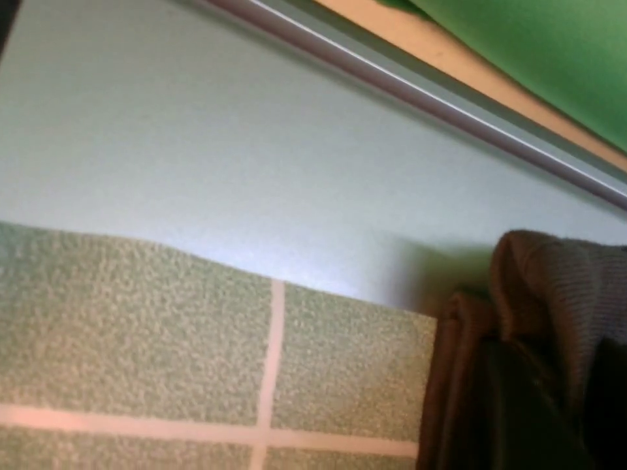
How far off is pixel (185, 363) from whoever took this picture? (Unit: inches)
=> 3.7
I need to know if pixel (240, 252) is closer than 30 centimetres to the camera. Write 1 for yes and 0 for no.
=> 1
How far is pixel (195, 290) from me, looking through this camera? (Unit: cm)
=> 9.9
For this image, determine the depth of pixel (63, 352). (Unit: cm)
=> 8.7
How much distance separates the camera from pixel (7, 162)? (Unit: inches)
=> 3.7
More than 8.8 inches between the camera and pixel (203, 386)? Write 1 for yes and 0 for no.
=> 0
